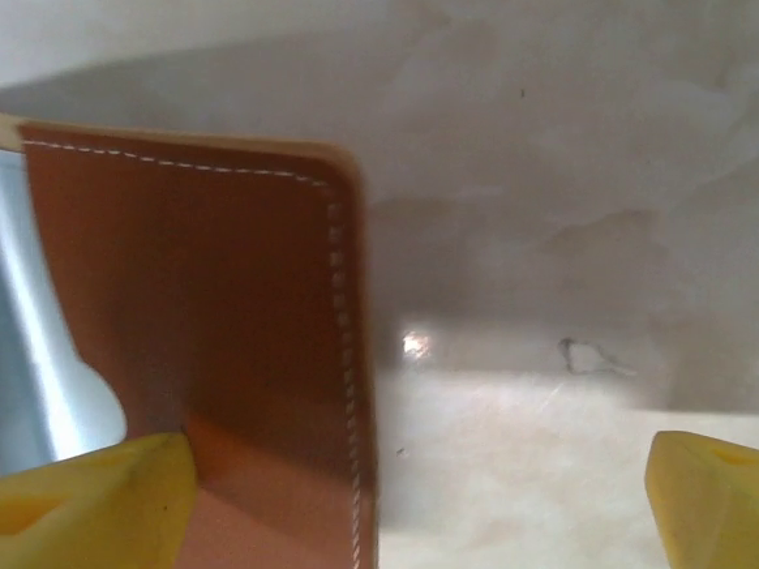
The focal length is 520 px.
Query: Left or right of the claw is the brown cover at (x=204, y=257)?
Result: left
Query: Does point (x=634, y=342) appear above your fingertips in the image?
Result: yes
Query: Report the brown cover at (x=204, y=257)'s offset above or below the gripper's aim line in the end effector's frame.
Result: 3.4 cm up
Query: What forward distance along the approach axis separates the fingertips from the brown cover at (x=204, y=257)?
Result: 1.3 cm
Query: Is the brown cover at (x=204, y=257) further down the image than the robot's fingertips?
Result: no
